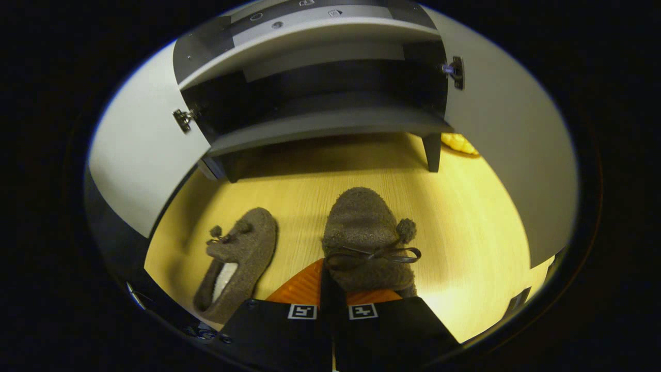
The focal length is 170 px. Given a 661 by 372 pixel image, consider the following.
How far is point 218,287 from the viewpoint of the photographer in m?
0.15

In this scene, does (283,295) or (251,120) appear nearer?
(283,295)

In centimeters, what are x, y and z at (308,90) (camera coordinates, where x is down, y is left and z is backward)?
(-36.9, 7.4, -43.6)

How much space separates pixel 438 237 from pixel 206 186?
0.59 metres

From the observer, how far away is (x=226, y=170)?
35.8cm

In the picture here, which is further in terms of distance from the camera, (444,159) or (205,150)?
(444,159)

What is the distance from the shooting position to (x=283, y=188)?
1.082 feet

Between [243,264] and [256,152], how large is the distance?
1.346ft

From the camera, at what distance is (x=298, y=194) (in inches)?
12.23

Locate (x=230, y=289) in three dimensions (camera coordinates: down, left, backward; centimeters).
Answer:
(13.9, 12.5, -13.8)

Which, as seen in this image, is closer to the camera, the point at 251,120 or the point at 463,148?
the point at 463,148

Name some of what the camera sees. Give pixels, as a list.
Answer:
- yellow wooden floor (474, 248)

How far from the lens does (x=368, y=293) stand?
8.1cm

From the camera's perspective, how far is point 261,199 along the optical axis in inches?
12.60

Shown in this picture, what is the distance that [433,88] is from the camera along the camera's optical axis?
0.650 feet

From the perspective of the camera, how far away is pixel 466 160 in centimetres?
29.1

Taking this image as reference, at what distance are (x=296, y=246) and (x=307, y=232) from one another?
0.105 feet

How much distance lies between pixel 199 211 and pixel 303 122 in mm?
370
